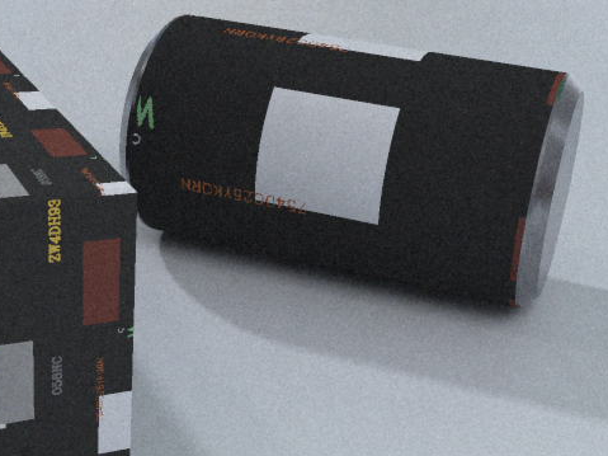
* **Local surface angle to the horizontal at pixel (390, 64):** 18°
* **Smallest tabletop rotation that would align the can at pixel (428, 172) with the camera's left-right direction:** 19°
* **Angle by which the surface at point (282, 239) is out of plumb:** 35°
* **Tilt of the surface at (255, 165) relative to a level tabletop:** 85°
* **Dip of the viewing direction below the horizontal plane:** 22°
